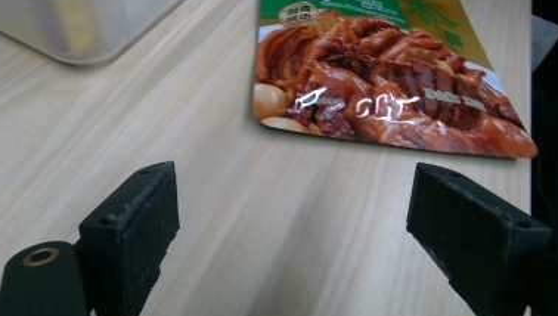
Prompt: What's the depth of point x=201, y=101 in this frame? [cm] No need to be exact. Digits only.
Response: 17

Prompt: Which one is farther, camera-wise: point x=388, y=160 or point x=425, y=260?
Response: point x=388, y=160

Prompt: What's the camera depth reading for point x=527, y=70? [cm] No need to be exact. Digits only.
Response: 24

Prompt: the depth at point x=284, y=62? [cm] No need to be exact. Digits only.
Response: 19

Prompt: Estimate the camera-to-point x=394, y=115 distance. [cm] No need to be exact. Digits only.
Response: 18

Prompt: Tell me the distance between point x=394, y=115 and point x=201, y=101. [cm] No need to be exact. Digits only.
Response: 11

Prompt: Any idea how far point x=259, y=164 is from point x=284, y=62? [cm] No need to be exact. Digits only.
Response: 7

